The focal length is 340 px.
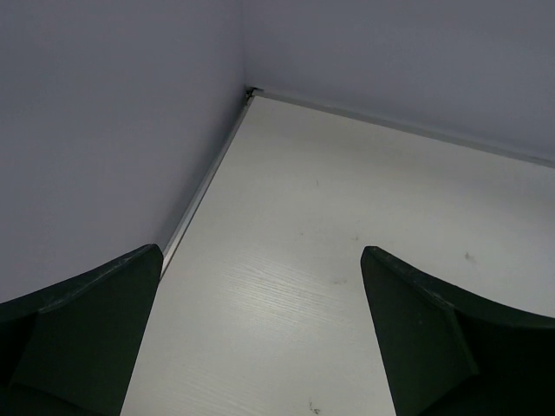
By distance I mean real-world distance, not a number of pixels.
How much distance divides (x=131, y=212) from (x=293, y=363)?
32.0 cm

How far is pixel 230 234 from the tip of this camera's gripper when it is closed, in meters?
0.445

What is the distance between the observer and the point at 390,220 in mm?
605

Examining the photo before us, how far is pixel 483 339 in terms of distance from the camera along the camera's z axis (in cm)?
6.4

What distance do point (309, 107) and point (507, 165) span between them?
42.2cm

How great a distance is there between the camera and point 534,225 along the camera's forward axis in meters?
0.602

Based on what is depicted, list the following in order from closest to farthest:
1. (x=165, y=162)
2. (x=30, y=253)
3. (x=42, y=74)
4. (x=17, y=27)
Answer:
(x=17, y=27), (x=42, y=74), (x=30, y=253), (x=165, y=162)

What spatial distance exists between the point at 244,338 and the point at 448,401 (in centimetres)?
45.4

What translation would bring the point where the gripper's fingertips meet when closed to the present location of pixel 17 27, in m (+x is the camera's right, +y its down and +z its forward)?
(-0.198, -0.164, 0.117)

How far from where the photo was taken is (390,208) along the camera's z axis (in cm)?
61.8

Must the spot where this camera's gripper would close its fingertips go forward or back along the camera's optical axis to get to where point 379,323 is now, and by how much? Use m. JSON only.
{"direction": "back", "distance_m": 0.023}

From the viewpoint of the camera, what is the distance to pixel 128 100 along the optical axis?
0.416 m

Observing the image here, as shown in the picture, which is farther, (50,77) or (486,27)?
(486,27)

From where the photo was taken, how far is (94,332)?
95 millimetres

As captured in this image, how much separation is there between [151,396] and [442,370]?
19.15 inches

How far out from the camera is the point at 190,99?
0.564 meters

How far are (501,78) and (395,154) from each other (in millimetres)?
219

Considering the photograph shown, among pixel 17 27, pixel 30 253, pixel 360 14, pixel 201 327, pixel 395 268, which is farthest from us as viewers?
pixel 360 14

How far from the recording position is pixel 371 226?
0.598 meters

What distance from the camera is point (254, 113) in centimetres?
73.8

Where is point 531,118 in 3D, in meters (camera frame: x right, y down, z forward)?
(0.489, -0.181, 0.638)

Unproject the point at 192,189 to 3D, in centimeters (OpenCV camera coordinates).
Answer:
(-15.7, -4.6, 64.7)

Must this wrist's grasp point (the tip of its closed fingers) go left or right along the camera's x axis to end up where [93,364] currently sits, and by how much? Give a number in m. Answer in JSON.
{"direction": "left", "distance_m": 0.046}

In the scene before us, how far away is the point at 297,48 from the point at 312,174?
258 mm

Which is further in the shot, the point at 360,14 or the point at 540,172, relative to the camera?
the point at 540,172

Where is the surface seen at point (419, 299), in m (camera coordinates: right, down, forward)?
(0.040, 0.023, 0.092)

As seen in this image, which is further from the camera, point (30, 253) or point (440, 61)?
point (440, 61)
